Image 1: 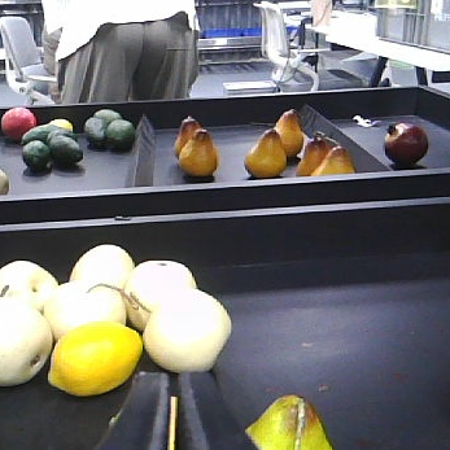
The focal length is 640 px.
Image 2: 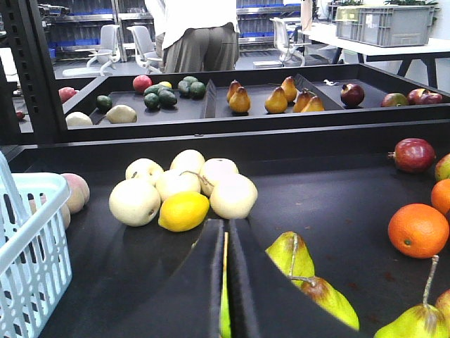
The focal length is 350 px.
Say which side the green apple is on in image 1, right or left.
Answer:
left
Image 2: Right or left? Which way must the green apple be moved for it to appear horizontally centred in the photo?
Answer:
right
